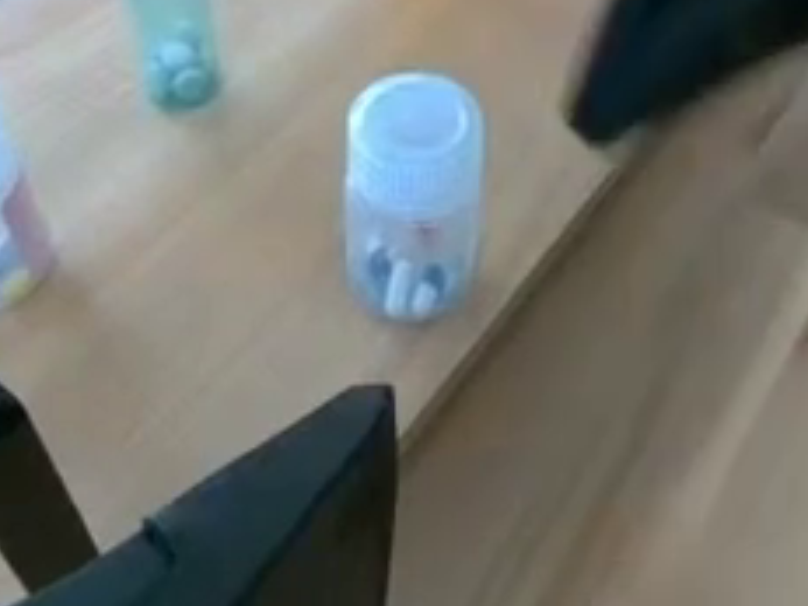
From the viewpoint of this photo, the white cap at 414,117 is 264 mm away.
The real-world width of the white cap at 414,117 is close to 29 mm.
